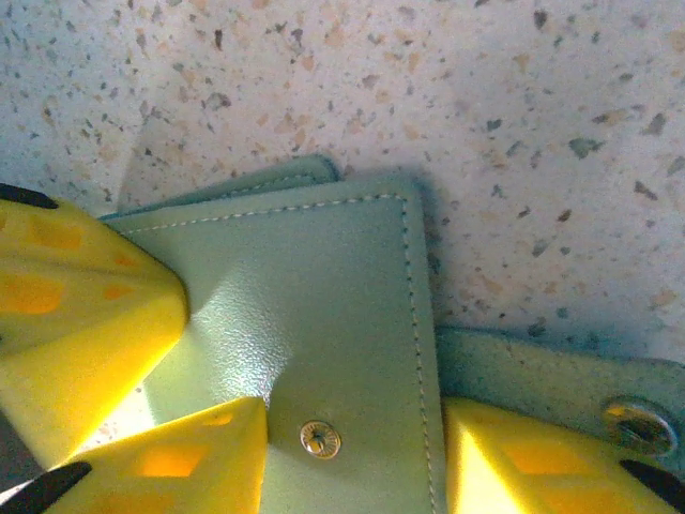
The range from the camera to the small metal snap at (318, 438) is 0.091 metres.
The range from the camera to the short strap at (632, 423) is 0.071 metres.
The range from the camera to the spot at (470, 159) is 0.075 metres.
The range from the camera to the spot at (231, 390) is 0.099 metres.
The range from the camera to the spot at (598, 156) is 0.068 metres.
The range from the camera to the spot at (254, 454) is 0.082 metres.
